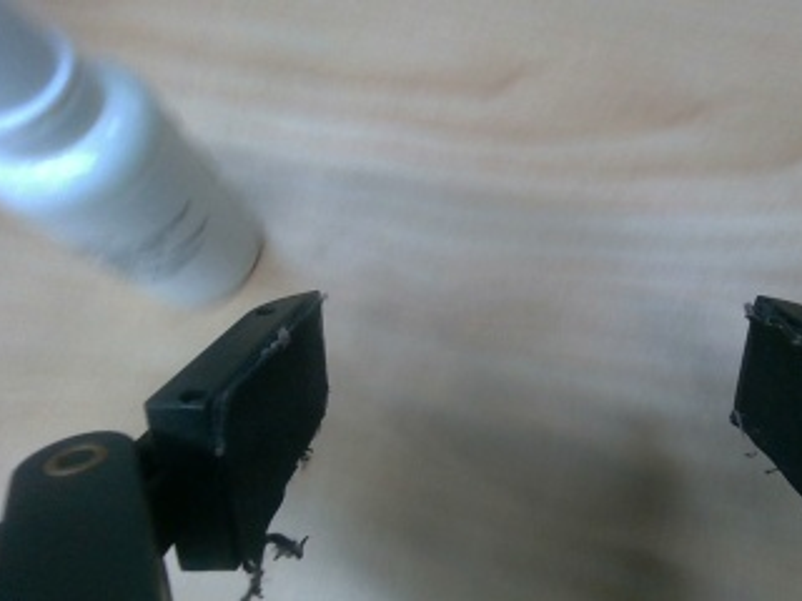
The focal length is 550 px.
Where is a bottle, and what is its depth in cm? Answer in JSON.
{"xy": [98, 189], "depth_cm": 8.7}
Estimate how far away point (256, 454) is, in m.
0.07
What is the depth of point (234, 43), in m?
0.16
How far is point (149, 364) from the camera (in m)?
0.13
